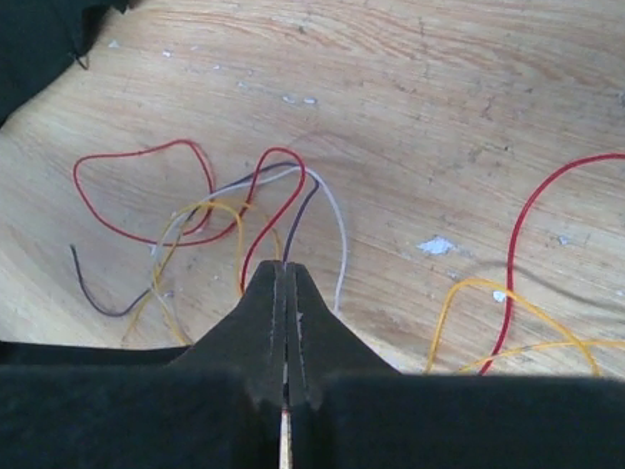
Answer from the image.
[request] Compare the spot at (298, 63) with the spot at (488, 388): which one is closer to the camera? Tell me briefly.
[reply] That's the spot at (488, 388).
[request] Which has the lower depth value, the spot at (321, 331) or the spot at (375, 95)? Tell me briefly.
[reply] The spot at (321, 331) is closest.
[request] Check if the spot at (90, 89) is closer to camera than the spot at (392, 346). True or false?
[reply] false
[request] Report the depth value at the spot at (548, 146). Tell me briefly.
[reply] The spot at (548, 146) sits about 22.9 cm away.
